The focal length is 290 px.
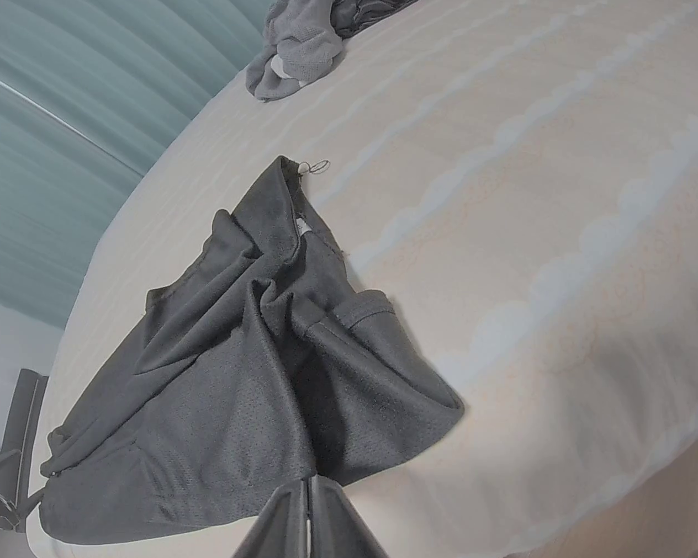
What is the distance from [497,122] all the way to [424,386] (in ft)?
0.508

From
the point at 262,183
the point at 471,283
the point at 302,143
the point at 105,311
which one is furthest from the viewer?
the point at 105,311

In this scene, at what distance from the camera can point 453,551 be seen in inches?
2.88

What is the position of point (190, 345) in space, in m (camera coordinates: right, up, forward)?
(-0.109, -0.044, 0.175)

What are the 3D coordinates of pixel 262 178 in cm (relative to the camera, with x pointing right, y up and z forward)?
(-6.6, 8.2, 22.1)

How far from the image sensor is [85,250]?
1.466m

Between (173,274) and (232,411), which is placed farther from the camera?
(173,274)

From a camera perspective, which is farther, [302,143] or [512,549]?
[302,143]

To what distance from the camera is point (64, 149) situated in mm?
1061

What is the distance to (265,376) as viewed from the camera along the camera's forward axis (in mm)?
119

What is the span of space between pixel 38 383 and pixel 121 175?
1.757 meters

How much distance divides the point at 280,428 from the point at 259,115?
45.4 centimetres

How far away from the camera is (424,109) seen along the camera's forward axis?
0.198 metres

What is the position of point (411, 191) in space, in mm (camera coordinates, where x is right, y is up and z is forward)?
(35, 49, 161)

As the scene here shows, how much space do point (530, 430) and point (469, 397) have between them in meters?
0.024

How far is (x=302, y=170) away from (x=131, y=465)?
0.280 metres

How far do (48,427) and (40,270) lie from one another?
182.0 centimetres

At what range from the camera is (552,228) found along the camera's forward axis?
109 millimetres

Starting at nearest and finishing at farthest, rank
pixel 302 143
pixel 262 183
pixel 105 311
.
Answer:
pixel 262 183
pixel 302 143
pixel 105 311

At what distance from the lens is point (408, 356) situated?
0.106 m

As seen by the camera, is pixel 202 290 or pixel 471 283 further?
pixel 202 290

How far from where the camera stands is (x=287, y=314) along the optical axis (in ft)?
0.428

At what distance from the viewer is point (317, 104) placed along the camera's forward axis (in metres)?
0.306
